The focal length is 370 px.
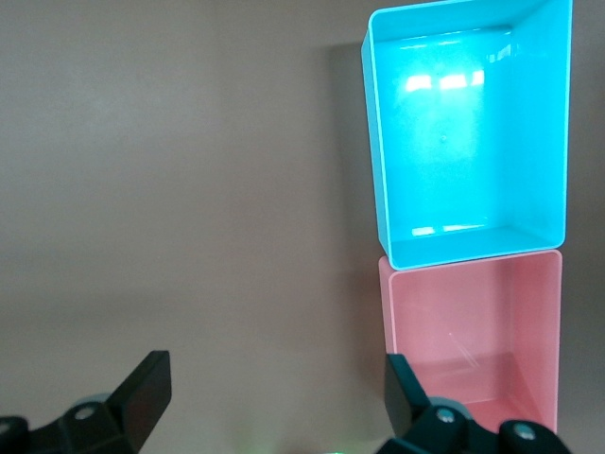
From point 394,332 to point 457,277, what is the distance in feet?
0.530

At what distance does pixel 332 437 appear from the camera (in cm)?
65.1

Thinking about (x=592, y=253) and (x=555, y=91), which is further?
(x=592, y=253)

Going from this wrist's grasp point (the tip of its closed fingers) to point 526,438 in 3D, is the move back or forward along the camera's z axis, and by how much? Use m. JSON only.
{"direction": "back", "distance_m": 0.071}

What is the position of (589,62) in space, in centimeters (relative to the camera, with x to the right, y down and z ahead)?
(41.2, -24.0, 52.5)

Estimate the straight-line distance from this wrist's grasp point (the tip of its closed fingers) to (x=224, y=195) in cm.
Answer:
41.6

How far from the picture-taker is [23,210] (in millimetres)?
543

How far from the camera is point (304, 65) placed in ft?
1.689

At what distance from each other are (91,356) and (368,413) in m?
0.481

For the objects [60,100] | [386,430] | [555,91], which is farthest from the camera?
[386,430]

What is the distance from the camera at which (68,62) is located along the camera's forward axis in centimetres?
50.2

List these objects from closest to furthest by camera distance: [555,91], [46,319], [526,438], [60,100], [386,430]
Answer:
[526,438]
[555,91]
[60,100]
[46,319]
[386,430]

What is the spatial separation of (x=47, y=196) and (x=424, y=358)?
65.3 centimetres

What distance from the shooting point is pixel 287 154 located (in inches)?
21.28

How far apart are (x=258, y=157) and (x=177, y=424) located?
18.95 inches

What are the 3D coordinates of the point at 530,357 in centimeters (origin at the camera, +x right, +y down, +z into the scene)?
(36.2, 20.6, 58.0)

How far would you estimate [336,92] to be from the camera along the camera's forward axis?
1.721 feet

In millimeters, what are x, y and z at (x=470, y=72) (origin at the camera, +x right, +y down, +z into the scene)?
(241, -227, 528)

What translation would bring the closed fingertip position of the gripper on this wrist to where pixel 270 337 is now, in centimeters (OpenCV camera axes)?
(-4.5, 12.0, 44.0)

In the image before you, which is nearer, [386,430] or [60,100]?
[60,100]

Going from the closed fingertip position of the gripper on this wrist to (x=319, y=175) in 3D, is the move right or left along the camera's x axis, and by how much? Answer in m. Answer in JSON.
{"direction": "right", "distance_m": 0.033}

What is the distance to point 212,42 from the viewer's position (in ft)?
1.652

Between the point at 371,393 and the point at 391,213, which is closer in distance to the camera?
the point at 391,213

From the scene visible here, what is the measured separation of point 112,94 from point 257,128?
0.688 ft

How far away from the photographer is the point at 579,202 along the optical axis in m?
0.570

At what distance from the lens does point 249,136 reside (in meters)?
0.533

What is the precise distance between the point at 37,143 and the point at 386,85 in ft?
1.677
